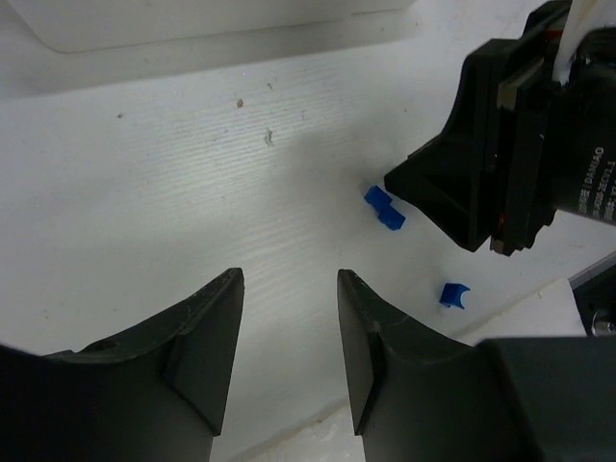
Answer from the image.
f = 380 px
### Quick sanity check: the surface at (296, 253) more than 42 centimeters out from the camera? (Y/N)
N

### Is the surface at (166, 276) less than 50 centimeters from the camera? (Y/N)
Y

### In three-dimensional space, how far apart are the surface at (166, 276) and the surface at (179, 184)?
About 5.4 centimeters

### What distance is the surface at (230, 14) from the camera at?
About 21.6 centimeters

### Which one's further back, the surface at (179, 184) or the surface at (512, 333)?
The surface at (512, 333)

### Looking at this photo, what's the depth of the surface at (255, 388)?
About 22.3 centimeters

